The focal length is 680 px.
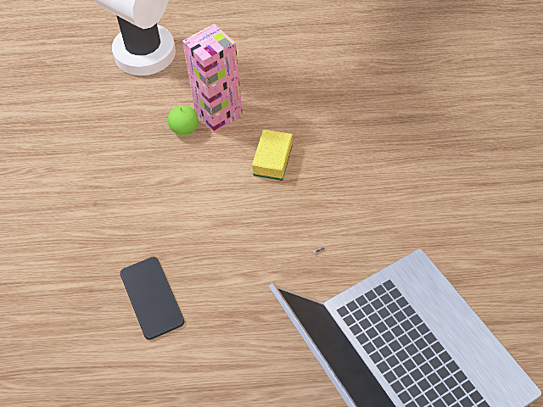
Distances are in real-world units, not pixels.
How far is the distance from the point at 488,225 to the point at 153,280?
2.015ft

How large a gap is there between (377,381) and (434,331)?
0.437 feet

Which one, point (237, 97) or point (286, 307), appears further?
point (237, 97)

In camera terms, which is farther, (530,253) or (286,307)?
(530,253)

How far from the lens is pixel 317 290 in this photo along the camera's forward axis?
1.19 metres

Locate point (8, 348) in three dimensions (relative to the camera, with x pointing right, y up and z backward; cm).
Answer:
(-43.9, -24.2, -114.5)

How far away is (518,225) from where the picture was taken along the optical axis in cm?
125.2

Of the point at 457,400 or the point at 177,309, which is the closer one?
the point at 457,400

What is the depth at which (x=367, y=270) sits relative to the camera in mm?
1209

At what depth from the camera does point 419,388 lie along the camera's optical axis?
1075 mm

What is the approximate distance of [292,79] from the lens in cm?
147.5

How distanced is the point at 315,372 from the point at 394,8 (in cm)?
90.3

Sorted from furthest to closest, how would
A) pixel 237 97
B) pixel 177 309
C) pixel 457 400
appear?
pixel 237 97 > pixel 177 309 > pixel 457 400

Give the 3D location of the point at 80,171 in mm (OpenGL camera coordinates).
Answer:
(-377, 63, -1349)

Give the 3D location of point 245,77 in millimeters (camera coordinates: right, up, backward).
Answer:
(-56, 273, -1481)

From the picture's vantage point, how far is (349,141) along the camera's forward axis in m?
1.37

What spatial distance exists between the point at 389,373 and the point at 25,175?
0.79 m

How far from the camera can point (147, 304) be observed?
1.17m

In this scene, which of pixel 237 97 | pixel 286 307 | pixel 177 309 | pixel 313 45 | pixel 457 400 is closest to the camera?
pixel 286 307

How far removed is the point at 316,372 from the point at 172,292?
28.2cm

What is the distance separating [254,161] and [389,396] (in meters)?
0.50

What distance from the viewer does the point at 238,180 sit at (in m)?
1.33

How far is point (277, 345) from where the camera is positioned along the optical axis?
3.721 feet
